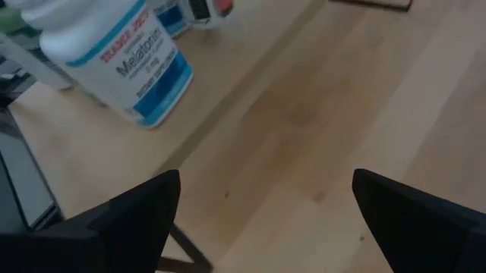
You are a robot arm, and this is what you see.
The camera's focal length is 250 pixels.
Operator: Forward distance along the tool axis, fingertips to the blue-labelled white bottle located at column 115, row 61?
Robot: 2.0 centimetres
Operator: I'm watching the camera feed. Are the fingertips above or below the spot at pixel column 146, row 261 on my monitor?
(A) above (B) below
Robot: A
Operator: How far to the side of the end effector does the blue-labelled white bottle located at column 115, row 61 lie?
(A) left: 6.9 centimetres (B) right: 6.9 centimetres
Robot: A
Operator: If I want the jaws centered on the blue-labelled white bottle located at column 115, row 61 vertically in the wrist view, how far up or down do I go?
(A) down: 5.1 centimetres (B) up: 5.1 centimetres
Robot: B
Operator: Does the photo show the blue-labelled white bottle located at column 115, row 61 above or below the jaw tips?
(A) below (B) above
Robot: B
